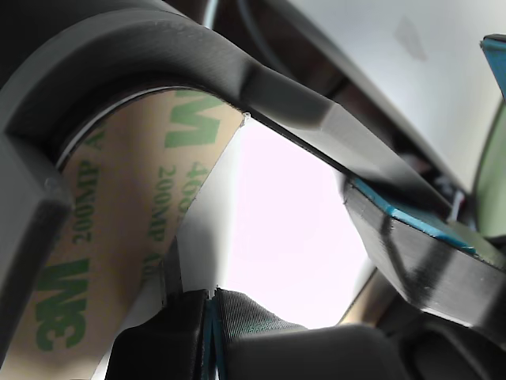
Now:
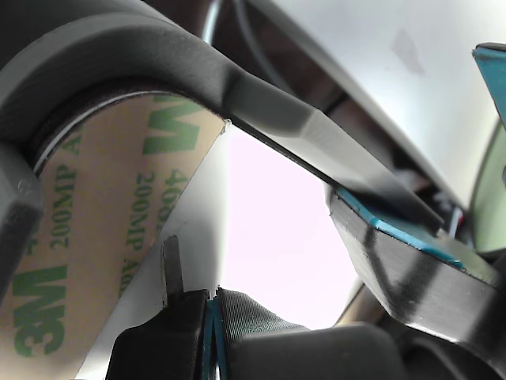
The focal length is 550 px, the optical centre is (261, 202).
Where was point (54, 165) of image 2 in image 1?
[77, 161]
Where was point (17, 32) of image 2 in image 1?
[33, 27]
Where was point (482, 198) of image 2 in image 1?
[485, 182]
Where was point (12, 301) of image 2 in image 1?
[36, 295]
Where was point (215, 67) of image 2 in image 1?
[233, 61]
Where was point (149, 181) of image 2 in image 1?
[170, 174]
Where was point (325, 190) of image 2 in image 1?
[337, 179]
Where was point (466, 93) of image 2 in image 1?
[468, 78]
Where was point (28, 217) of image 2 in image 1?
[56, 215]
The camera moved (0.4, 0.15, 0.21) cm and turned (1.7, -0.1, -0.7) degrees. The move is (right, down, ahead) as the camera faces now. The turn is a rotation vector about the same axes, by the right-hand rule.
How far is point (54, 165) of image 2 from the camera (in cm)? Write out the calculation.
Same point in image 1: (77, 161)
Lens distortion: too large to triangulate
Estimated depth ≈ 8.6 cm
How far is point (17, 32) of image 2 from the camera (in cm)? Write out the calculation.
Same point in image 1: (33, 27)
Lens distortion: too large to triangulate
Estimated depth ≈ 9.8 cm
